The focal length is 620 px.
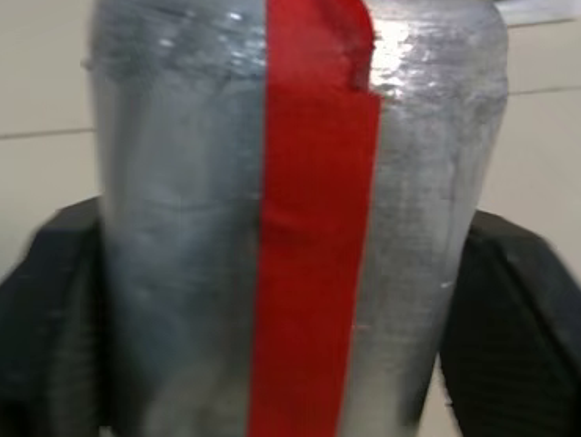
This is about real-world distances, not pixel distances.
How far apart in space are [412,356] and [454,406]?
0.01 m

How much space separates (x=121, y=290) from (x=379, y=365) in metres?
0.03

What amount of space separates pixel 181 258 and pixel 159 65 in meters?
0.02

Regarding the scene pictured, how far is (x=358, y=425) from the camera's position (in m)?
0.07

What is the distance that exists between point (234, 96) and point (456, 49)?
0.075ft

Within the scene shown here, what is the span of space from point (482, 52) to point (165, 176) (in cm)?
3.5

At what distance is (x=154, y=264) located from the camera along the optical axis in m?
0.06

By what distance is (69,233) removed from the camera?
72 mm

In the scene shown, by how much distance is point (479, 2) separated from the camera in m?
0.07

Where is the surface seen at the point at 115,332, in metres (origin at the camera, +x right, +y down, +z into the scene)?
(-0.021, 0.013, 0.072)

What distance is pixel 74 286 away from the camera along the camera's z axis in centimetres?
6.6

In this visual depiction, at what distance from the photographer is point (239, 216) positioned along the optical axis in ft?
0.20

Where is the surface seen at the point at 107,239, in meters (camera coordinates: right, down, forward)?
(-0.021, 0.002, 0.069)

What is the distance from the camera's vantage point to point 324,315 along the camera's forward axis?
2.51 inches

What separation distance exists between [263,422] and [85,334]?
0.02 metres

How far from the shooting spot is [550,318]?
0.219ft

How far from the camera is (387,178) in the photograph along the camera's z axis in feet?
0.20

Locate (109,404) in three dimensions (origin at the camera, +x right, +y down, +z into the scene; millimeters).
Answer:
(-22, 23, 76)
